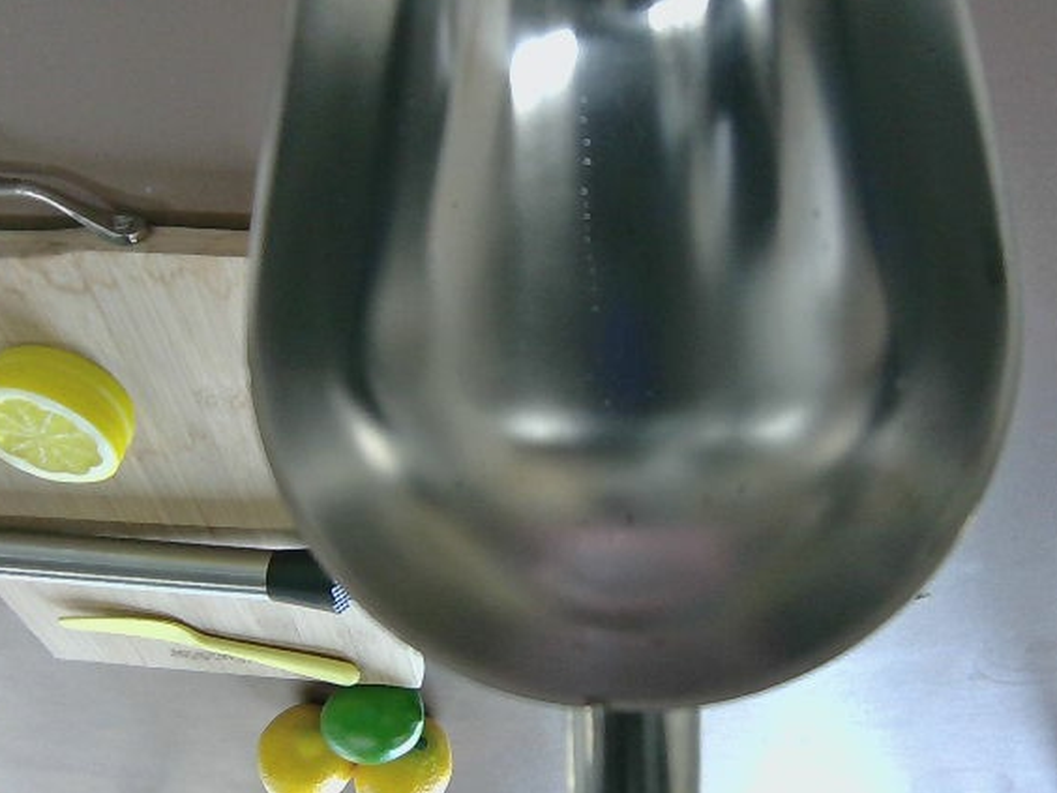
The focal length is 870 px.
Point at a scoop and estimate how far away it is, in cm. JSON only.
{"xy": [634, 310], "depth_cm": 14.7}
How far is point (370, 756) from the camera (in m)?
0.540
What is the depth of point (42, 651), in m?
0.589
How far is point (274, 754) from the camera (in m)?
0.569
